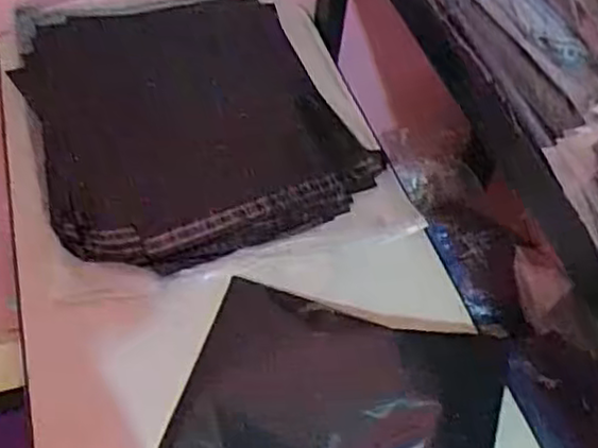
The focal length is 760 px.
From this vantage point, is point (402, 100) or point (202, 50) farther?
point (402, 100)

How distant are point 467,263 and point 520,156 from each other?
0.250 metres

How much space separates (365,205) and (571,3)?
0.333 meters

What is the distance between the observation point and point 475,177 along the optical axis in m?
1.359

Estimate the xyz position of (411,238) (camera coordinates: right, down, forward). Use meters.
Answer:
(0.125, 0.016, 0.842)

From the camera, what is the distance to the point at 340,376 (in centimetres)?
70.5

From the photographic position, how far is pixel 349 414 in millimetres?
683

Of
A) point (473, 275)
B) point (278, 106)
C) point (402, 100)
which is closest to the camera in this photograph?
point (278, 106)

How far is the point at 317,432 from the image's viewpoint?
68.3cm

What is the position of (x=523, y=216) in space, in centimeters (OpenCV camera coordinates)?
(40.3, -1.4, 136.9)

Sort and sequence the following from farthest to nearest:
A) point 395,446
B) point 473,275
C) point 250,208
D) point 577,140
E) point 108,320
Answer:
point 473,275 > point 250,208 > point 108,320 > point 395,446 > point 577,140

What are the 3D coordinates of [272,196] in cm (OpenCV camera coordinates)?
(-3.0, -3.1, 86.3)

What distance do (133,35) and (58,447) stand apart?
1.797 ft

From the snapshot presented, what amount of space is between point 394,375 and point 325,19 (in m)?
0.722

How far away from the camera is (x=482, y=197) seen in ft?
4.523

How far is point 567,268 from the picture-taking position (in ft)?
4.263

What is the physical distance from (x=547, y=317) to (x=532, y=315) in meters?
0.023

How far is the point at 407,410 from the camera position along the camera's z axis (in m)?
0.674

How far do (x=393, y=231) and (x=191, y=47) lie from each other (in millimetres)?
383

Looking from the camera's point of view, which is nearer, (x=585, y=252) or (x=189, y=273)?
(x=189, y=273)

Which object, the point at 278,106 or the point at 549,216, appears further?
the point at 549,216

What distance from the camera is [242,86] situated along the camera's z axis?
99.7cm

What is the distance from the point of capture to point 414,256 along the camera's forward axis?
0.834 m
